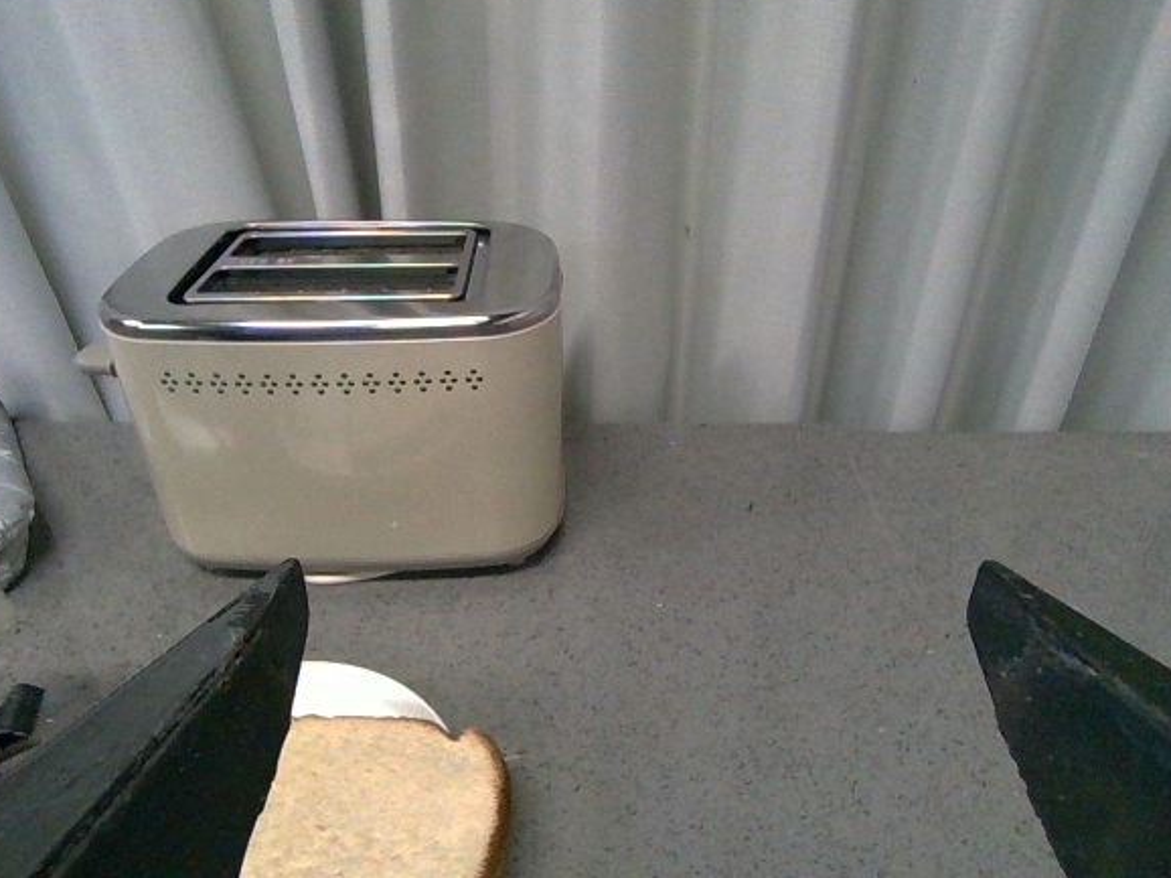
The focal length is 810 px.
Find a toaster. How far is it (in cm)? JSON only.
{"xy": [341, 386], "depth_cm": 41.8}
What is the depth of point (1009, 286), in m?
0.620
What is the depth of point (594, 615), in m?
0.478
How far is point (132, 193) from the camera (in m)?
0.570
